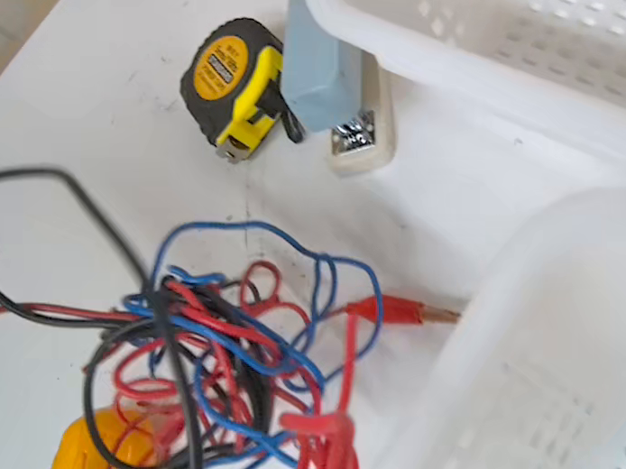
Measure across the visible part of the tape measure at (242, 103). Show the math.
Physical size: about 7.4 cm
Edges: (217, 29), (257, 146)
Apparent size = sqrt((257 - 217)^2 + (146 - 29)^2) = 124 px
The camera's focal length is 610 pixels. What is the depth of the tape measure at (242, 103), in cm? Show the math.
Distance = focal length * physical size / apparent size = 610 * 7.4 / 124 = 36.4 cm
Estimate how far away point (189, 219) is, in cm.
38.4
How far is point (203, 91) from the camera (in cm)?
37.1
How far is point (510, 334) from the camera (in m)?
0.18
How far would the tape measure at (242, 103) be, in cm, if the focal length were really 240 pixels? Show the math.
Distance = focal length * physical size / apparent size = 240 * 7.4 / 124 = 14.3 cm
